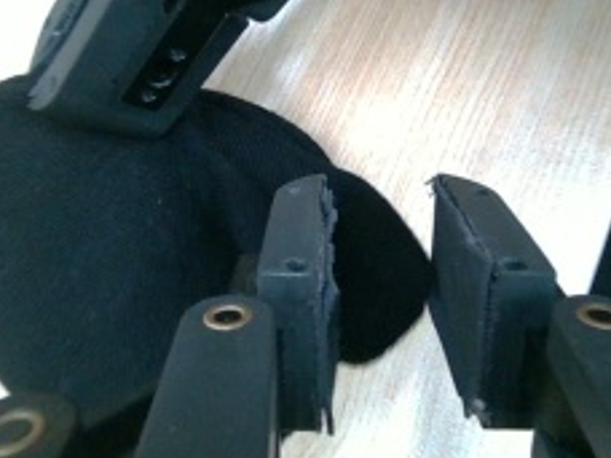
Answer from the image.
Q1. So how far away from us is the black cloth at column 46, row 234 in this picture?
A1. Approx. 11.5cm.

Q2. the surface at column 505, row 113 further from lens than the surface at column 392, row 237
A2. Yes.

Q3. Along the viewing direction, how far away is the surface at column 422, row 210?
A3. Approx. 14.5cm.

Q4. Measure the straight-line distance from the surface at column 422, row 210 to the surface at column 604, row 73.
A4. Approx. 6.4cm.

Q5. I want to know how far the surface at column 202, row 229 is from the camera.
A5. Approx. 11.2cm.

